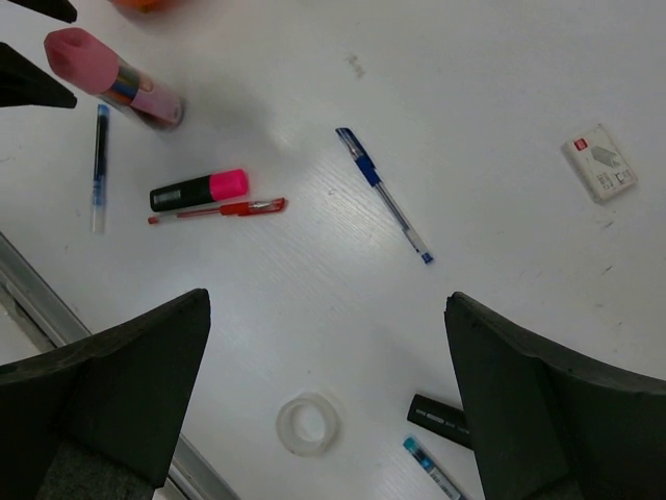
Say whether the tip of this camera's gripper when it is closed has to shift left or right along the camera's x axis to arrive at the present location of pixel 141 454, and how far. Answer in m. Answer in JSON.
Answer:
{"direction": "left", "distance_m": 0.044}

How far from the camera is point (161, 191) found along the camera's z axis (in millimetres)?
412

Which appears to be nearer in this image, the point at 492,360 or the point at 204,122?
the point at 492,360

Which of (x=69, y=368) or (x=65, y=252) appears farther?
(x=65, y=252)

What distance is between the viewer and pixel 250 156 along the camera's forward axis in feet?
1.330

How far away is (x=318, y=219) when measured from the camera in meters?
0.385

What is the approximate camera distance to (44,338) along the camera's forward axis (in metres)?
0.447

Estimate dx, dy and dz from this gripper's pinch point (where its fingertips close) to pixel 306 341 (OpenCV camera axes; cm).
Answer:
(-2.7, 6.8, 23.0)

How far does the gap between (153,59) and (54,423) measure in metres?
0.464

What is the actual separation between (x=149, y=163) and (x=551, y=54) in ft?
1.318

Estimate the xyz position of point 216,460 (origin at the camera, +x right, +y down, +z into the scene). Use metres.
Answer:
(-0.121, 0.207, 0.391)

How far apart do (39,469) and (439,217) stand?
0.329 metres

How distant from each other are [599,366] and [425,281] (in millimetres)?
279

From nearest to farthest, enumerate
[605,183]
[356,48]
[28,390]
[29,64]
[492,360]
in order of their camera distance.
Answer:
[28,390] → [492,360] → [29,64] → [605,183] → [356,48]

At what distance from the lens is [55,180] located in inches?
18.02

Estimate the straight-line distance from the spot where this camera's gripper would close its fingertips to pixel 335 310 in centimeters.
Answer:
23.0

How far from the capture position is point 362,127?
0.382 meters

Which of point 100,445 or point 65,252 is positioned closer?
point 100,445

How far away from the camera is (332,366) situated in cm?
37.2

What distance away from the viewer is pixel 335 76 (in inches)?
15.43

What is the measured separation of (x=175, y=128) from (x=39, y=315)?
260mm

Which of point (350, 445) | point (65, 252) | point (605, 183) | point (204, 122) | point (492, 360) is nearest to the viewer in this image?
point (492, 360)

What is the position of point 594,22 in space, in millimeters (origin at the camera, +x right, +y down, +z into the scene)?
(215, -191, 344)

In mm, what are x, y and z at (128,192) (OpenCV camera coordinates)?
(-229, -59, 435)

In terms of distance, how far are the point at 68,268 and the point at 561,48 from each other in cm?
53.7

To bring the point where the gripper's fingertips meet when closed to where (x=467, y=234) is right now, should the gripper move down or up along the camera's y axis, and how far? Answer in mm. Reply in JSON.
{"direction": "up", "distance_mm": 30}

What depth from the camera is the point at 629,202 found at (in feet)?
1.076
